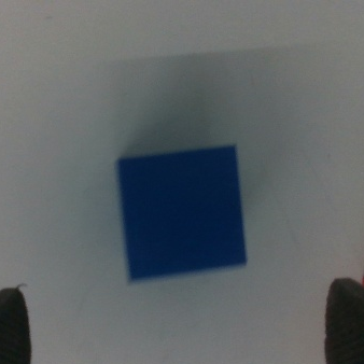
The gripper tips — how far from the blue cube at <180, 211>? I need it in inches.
~3.3 in.
